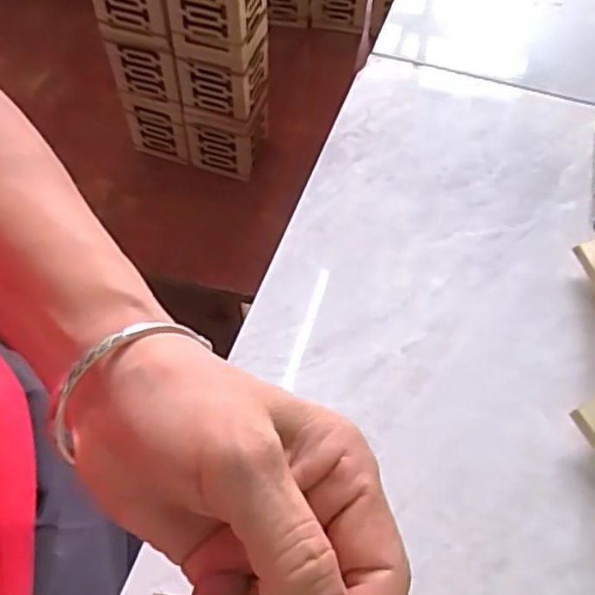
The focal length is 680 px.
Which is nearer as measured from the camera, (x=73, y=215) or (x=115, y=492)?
(x=115, y=492)

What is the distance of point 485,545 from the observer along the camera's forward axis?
322 millimetres

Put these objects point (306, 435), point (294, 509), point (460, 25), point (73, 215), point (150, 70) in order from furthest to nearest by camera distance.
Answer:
point (150, 70) > point (460, 25) > point (73, 215) > point (306, 435) > point (294, 509)

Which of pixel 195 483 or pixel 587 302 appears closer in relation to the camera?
pixel 195 483

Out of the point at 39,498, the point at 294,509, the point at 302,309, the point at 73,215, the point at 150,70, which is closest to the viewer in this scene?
the point at 294,509

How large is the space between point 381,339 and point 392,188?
11.4 cm

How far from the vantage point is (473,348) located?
0.377 metres

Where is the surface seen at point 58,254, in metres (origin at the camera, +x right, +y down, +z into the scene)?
(-0.086, -0.015, 0.245)

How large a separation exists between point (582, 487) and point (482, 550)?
0.062 metres

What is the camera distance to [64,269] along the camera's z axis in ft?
0.791

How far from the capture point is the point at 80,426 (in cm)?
22.1

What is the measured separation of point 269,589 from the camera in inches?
6.90

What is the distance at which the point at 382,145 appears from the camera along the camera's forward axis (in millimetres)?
460

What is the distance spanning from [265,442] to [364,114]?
0.343 metres

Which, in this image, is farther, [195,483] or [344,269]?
[344,269]

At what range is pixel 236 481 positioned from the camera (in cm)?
17.9

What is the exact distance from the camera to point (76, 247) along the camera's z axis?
24.8cm

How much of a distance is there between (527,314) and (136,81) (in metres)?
0.467

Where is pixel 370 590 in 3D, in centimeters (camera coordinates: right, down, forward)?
(2.1, 8.3, 19.3)

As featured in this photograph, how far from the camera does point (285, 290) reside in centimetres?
39.7

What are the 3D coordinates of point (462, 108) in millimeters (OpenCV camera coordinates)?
(118, -135, 479)

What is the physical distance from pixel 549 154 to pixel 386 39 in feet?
0.498

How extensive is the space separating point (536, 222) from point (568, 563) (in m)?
0.205
